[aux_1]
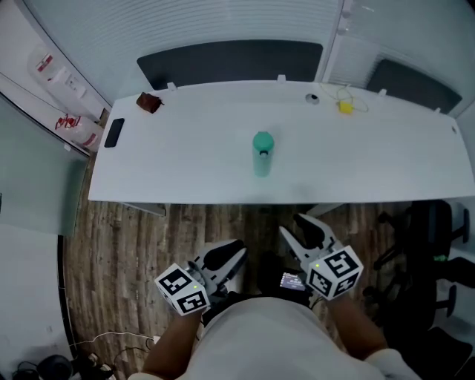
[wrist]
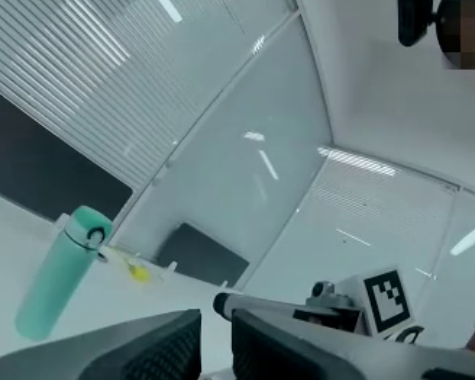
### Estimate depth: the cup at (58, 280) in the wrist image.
23.1cm

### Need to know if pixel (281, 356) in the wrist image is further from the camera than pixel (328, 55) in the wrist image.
no

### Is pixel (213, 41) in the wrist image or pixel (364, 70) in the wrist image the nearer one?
pixel (213, 41) in the wrist image

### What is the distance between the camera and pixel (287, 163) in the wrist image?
155.1cm

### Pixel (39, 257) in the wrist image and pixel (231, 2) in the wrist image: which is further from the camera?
pixel (231, 2) in the wrist image

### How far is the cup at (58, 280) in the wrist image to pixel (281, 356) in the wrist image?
31.5cm

